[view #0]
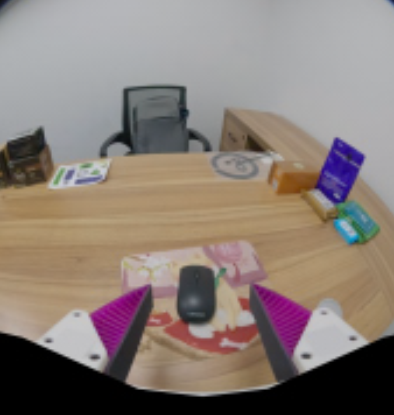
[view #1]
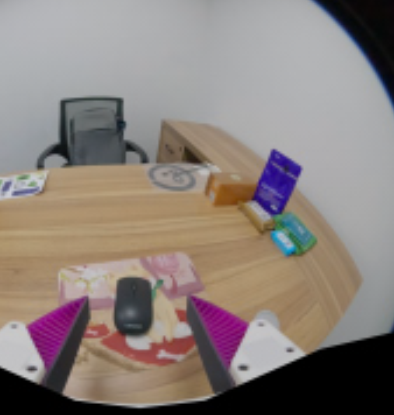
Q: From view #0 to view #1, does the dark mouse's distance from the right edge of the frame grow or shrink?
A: grow
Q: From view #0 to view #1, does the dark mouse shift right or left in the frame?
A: left
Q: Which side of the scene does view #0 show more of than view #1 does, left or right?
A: left
